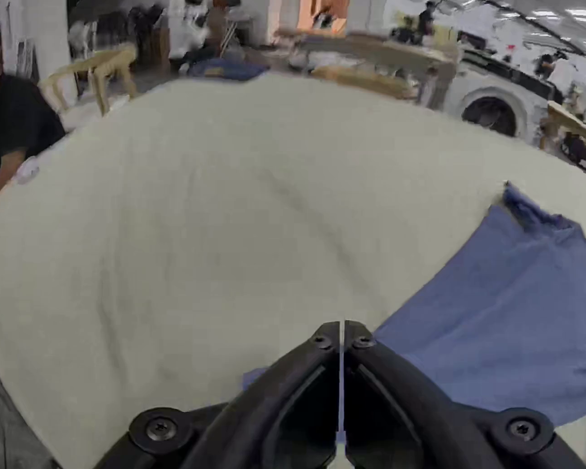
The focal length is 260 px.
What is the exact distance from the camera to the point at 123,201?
33.1cm

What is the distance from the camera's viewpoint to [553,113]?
780 millimetres

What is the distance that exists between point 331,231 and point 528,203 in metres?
0.377

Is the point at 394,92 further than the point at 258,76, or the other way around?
the point at 394,92

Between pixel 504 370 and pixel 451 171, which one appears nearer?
pixel 504 370

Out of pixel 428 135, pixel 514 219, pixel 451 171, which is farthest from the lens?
pixel 428 135

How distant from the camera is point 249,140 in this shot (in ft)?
1.494

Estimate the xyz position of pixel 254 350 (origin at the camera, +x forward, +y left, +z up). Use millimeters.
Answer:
(215, 37, -102)

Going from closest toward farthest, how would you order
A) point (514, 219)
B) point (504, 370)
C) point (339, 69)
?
point (504, 370) < point (514, 219) < point (339, 69)

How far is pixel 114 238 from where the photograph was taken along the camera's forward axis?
28.7cm

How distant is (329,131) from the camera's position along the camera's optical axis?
511 mm

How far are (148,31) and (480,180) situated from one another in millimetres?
4698

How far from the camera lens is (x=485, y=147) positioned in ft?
1.910

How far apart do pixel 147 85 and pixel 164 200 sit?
3472mm

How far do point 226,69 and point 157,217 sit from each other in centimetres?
67.1

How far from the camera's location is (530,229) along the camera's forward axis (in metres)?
0.313

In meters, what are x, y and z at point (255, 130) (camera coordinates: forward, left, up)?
(0.487, 0.080, 0.205)

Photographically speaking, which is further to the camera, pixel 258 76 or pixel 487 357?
pixel 258 76

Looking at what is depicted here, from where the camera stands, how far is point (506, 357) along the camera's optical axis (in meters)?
0.193

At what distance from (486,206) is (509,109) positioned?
1135 mm

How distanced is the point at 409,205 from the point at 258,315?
0.269m

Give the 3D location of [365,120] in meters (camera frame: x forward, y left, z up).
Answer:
(0.583, -0.176, 0.284)

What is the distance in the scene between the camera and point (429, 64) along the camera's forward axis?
102.7cm
